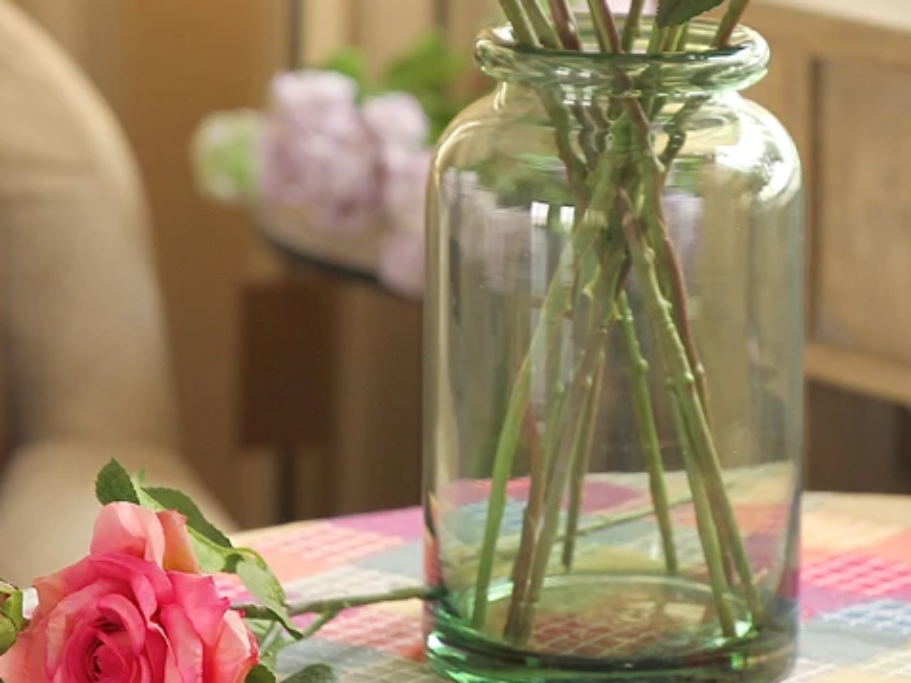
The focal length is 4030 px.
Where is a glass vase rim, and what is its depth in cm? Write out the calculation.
Position in the image: (626, 66)
Opposite edges: (477, 58), (768, 66)
Apparent span = √((768 − 477)² + (66 − 58)²) = 291 px
Physical span ≈ 10.3 cm
Depth = focal length × physical span ÷ apparent span = 4030 × 10.3 ÷ 291 = 142.6 cm
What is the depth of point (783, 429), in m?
1.468
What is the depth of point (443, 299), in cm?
147.2
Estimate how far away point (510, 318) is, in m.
1.449
